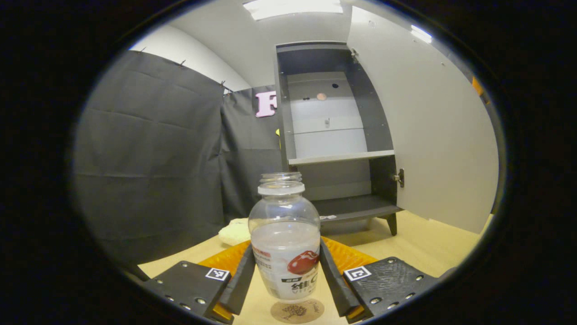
### Locate a cabinet and estimate the distance from the camera (inches).
x=333, y=135, 27.3 inches

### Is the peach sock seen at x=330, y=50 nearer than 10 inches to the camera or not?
Not in this picture.

